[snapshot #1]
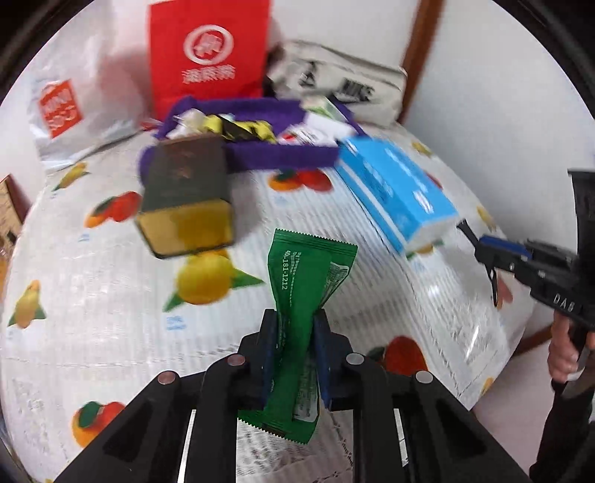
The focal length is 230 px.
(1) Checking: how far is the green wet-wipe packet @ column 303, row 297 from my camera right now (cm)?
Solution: 12.2 centimetres
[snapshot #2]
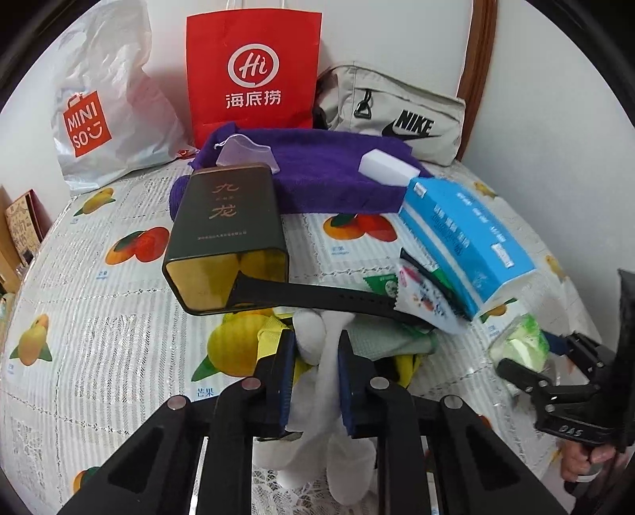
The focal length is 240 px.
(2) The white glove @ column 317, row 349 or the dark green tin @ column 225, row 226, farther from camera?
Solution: the dark green tin
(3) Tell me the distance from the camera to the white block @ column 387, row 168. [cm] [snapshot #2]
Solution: 30.9 centimetres
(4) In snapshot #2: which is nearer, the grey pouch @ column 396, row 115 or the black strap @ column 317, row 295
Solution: the black strap
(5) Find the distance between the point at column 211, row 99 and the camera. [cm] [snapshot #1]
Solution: 34.9 centimetres
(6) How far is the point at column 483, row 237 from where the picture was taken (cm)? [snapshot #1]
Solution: 16.1 centimetres
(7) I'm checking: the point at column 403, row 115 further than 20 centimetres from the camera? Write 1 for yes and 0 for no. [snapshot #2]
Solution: 1
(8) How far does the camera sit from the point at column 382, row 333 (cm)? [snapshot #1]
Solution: 18.1 centimetres
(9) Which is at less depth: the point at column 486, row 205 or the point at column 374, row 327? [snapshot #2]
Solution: the point at column 374, row 327
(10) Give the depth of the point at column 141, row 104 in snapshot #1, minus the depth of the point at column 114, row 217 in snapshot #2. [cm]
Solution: 5.7 centimetres
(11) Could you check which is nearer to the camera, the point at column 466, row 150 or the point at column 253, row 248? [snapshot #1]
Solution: the point at column 253, row 248
